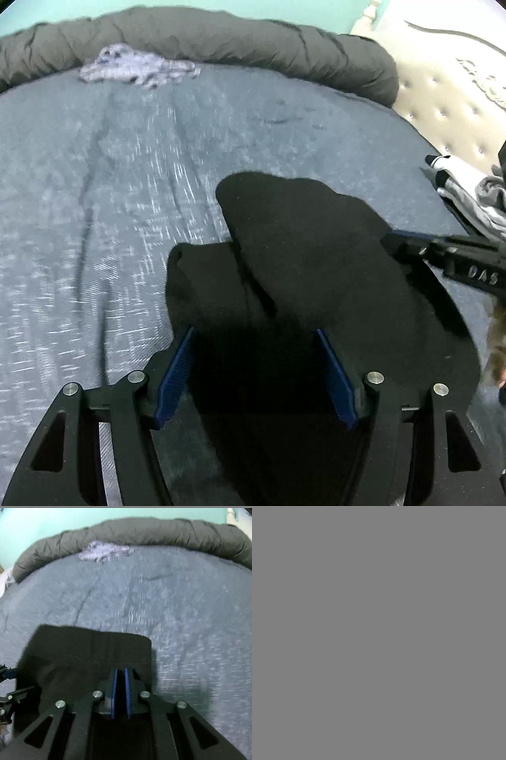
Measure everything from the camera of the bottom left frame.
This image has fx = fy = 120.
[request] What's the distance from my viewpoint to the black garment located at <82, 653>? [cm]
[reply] 14.4
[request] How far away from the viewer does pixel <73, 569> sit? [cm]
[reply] 42.4
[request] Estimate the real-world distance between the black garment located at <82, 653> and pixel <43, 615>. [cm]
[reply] 24.0
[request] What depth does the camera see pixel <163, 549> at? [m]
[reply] 0.447
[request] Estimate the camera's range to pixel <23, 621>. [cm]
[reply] 28.8
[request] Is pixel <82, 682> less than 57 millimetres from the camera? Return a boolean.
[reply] False
